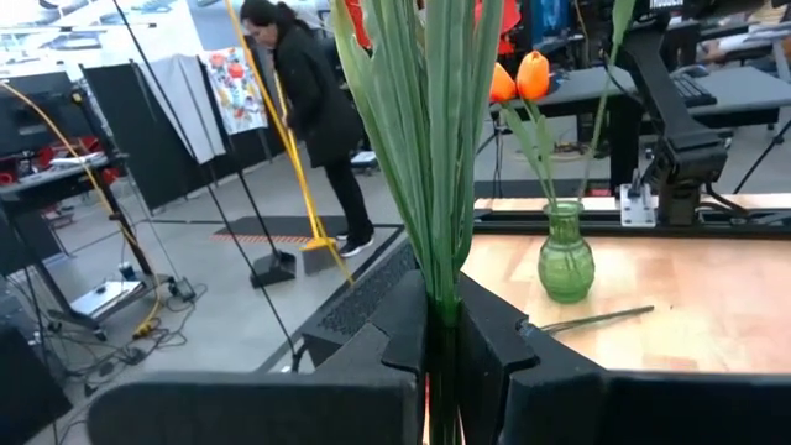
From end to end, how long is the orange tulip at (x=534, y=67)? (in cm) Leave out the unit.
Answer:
4.7
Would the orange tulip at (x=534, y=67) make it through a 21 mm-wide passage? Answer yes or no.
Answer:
no
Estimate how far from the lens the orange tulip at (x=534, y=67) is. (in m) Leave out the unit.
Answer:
0.401
